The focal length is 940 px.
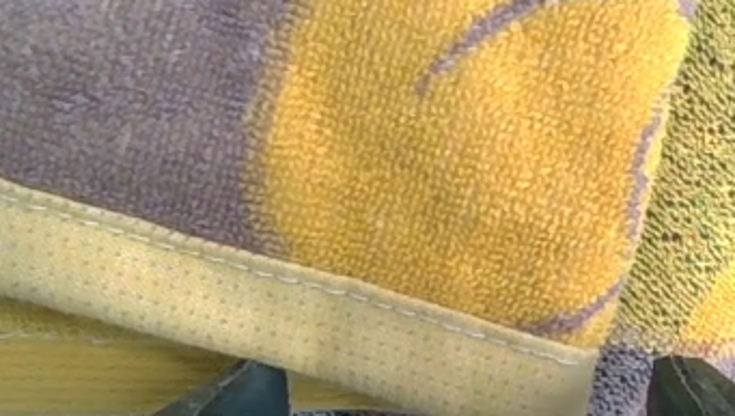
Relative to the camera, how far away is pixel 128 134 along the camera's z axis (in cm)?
13.2

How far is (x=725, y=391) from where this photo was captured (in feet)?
0.380

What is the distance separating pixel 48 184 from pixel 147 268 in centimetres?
1.7

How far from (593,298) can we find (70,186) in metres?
0.072

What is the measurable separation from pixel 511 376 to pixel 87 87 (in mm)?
70

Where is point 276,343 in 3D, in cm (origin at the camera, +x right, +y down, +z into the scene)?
(-1.2, 2.0, 13.6)

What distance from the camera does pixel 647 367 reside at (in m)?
0.157

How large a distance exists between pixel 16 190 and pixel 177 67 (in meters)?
0.026

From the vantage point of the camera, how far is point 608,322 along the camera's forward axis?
13.3 centimetres

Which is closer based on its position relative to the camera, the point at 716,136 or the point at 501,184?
the point at 501,184

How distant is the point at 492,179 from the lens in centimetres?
12.7

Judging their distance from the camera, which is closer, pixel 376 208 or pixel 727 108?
pixel 376 208

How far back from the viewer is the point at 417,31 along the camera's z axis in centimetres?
13.1

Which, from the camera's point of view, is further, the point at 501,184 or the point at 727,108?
the point at 727,108

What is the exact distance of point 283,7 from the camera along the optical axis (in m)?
0.133

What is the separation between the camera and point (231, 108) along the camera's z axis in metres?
0.133

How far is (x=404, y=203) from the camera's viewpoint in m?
0.129

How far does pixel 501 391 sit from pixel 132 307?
0.172ft

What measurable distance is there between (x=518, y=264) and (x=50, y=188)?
0.206 ft

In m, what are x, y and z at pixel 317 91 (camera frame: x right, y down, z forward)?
(-0.006, -0.016, 0.134)

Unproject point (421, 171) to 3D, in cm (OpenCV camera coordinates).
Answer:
(0.8, -0.5, 12.9)
